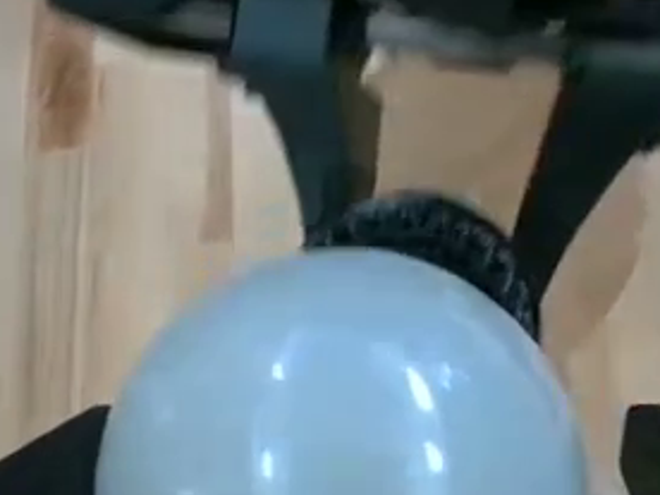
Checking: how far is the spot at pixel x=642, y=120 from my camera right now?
About 16.3 centimetres.
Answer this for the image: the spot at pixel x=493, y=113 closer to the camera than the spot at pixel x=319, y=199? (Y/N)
N.
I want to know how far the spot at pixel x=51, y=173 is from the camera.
About 49.3 centimetres.
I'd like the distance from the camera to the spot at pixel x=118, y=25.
About 18.4 centimetres.
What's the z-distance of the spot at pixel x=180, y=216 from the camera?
About 46.0 centimetres.
